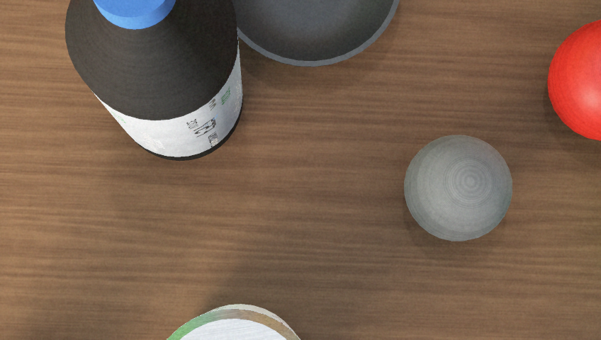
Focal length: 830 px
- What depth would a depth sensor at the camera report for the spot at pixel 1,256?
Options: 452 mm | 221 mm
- 452 mm
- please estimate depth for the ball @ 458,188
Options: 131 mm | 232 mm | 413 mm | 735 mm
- 413 mm
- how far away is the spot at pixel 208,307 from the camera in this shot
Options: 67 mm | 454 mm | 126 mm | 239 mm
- 454 mm
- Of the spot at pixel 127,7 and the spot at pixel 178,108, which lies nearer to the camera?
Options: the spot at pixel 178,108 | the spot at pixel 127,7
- the spot at pixel 127,7
